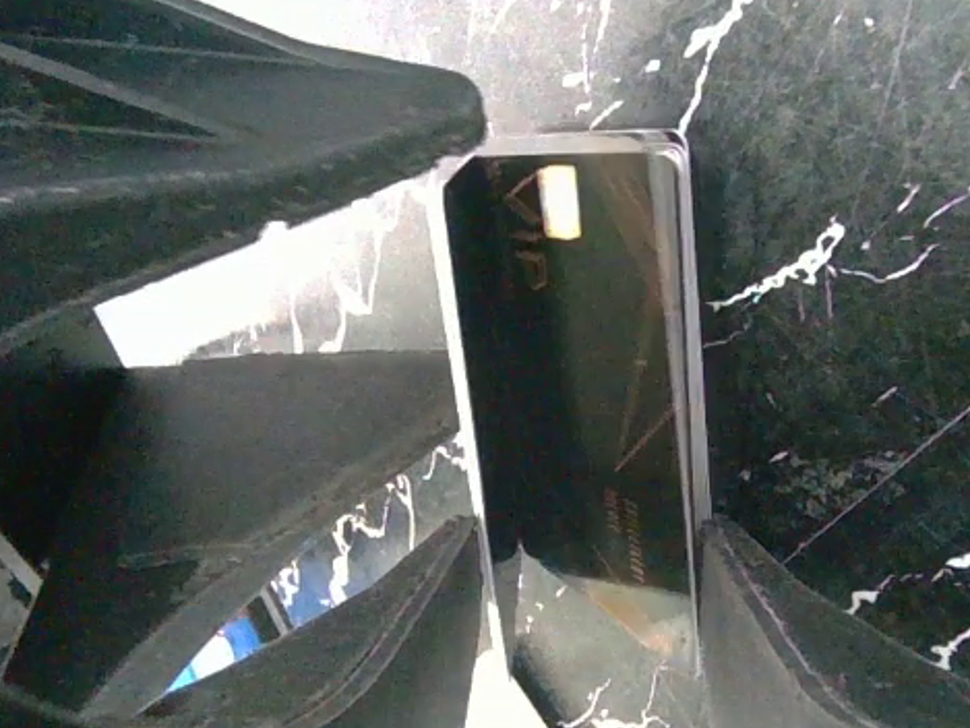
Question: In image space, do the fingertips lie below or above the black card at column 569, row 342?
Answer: below

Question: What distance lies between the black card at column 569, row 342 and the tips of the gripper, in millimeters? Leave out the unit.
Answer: 31

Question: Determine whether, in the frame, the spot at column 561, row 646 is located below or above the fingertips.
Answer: below

